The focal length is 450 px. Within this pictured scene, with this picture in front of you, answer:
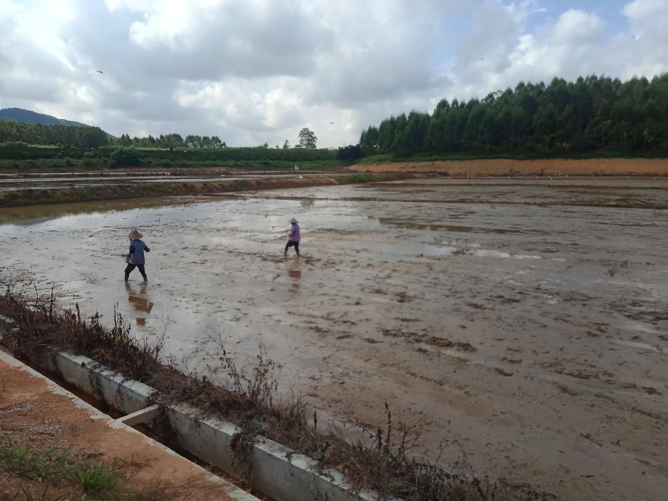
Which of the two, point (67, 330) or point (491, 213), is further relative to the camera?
point (491, 213)

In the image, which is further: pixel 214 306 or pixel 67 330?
pixel 214 306

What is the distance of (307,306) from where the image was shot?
774 cm

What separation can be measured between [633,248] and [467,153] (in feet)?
228

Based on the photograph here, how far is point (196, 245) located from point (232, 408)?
33.6 ft

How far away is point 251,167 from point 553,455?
79270mm

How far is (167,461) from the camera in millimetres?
3441

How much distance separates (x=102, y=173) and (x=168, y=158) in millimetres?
26522

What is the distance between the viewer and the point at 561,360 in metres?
5.42

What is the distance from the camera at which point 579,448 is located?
3857 millimetres

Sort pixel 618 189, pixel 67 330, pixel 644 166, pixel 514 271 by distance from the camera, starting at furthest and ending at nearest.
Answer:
pixel 644 166 → pixel 618 189 → pixel 514 271 → pixel 67 330

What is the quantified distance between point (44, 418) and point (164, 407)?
39.1 inches

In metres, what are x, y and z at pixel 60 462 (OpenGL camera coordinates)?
(-1.92, -1.49, -3.11)

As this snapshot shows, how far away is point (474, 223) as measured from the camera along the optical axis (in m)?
17.3

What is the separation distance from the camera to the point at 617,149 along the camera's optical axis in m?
64.3

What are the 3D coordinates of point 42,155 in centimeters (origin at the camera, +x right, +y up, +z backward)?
(-3979, 1293, -6033)

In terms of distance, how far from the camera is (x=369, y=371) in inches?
209

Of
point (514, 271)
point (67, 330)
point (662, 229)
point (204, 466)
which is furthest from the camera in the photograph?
point (662, 229)

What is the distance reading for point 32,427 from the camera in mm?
3710

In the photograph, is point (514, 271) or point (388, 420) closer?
point (388, 420)

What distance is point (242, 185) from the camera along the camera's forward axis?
3780 centimetres

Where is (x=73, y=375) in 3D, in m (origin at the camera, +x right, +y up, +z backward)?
(-3.11, -1.49, -5.27)

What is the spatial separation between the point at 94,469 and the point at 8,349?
14.7 feet
